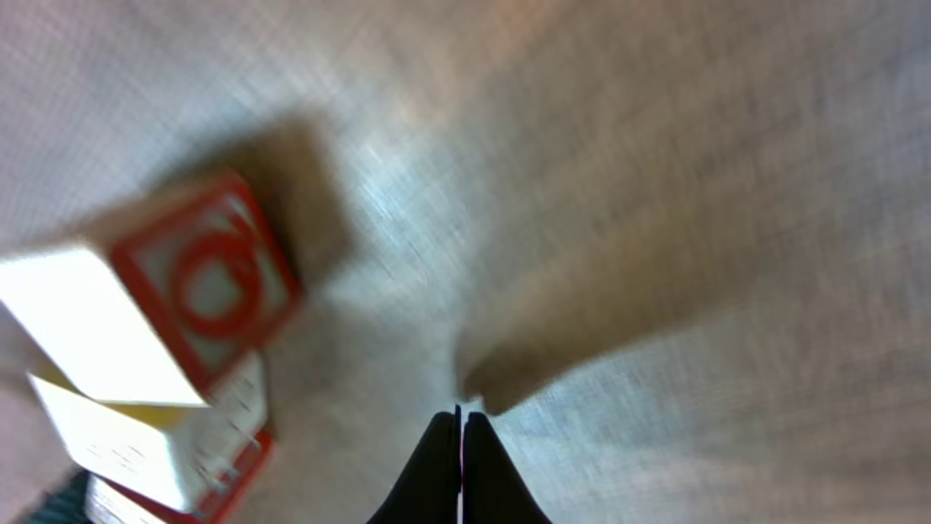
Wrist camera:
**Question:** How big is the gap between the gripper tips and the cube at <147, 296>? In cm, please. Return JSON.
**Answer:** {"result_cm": 6.0}

